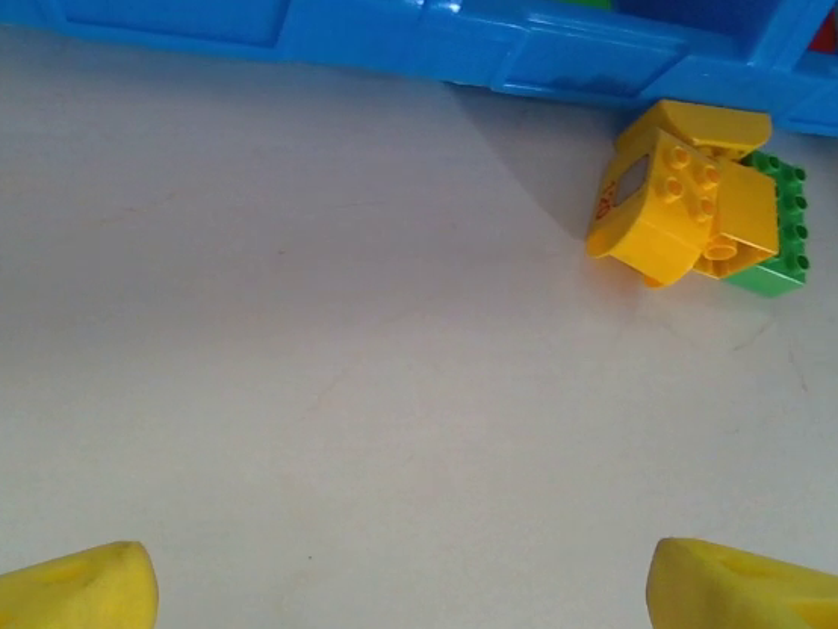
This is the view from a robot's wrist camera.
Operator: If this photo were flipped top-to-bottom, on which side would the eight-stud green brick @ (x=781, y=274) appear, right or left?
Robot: right
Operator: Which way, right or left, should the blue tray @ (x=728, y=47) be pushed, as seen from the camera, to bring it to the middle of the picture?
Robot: left
